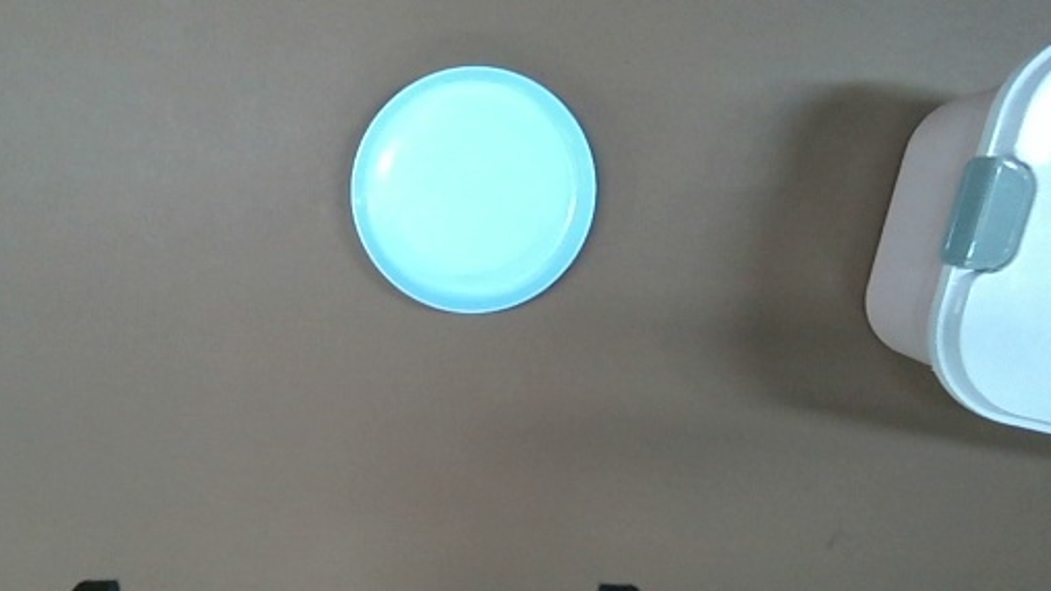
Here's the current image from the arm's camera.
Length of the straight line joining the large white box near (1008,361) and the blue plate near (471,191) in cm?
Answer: around 36.6 centimeters
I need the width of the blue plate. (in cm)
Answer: around 18.8 centimeters
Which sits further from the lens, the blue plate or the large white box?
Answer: the blue plate
